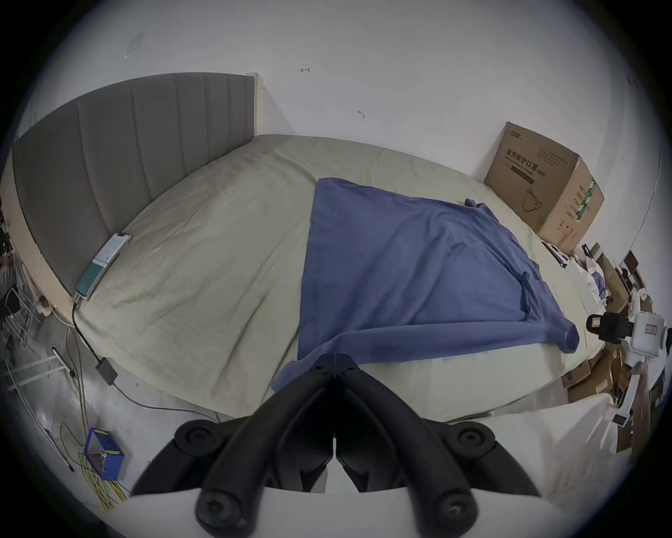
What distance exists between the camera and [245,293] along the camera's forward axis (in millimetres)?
230

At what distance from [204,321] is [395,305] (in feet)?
0.763

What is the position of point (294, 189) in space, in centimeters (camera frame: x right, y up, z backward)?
(-9.8, 18.6, -43.1)

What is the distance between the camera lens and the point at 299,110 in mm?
845

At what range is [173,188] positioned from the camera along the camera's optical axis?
0.407 m

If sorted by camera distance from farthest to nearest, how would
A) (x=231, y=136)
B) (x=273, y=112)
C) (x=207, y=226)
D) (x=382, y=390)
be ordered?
1. (x=273, y=112)
2. (x=231, y=136)
3. (x=207, y=226)
4. (x=382, y=390)

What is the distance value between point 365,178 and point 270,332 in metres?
0.502

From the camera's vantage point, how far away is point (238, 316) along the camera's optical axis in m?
0.207

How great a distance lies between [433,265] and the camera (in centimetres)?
29.8

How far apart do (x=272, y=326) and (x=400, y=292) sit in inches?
6.54

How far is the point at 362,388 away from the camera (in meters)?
0.074

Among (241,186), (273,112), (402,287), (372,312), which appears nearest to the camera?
(372,312)

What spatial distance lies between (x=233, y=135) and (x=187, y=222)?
0.641 meters

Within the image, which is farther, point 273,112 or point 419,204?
point 273,112

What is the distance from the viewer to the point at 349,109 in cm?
83.9

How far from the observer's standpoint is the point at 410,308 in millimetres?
240

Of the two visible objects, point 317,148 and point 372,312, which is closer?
point 372,312

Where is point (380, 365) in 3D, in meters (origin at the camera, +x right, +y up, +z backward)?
(0.047, -0.101, -0.192)

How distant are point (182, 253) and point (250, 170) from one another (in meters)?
0.353

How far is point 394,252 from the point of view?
12.17 inches

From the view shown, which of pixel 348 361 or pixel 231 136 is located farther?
pixel 231 136

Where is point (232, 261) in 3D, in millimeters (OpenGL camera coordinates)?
(-149, 12, -261)

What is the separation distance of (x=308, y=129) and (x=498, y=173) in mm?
1202
